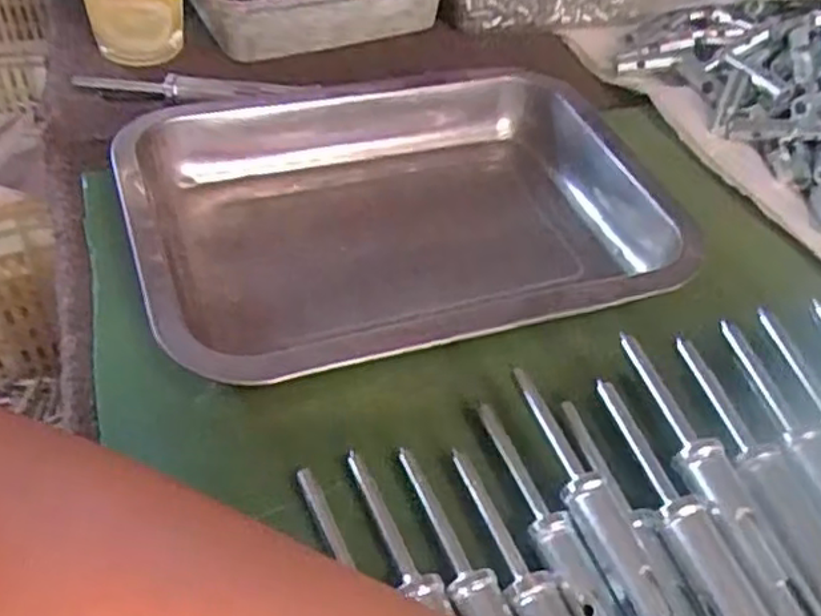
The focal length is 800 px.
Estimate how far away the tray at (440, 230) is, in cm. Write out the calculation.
Edges: (148, 327), (679, 207)
True size ≈ 27.1 cm
Size in the image = √((679 − 148)² + (327 − 207)²) = 544 px
Distance = focal length × true size / size in the image = 800 × 27.1 / 544 = 39.9 cm
